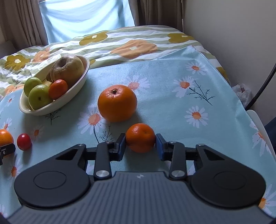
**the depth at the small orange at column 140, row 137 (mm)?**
127

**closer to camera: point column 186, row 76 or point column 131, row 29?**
point column 186, row 76

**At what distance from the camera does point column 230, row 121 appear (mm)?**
172

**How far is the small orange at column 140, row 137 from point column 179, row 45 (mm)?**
755

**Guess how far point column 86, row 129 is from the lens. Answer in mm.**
189

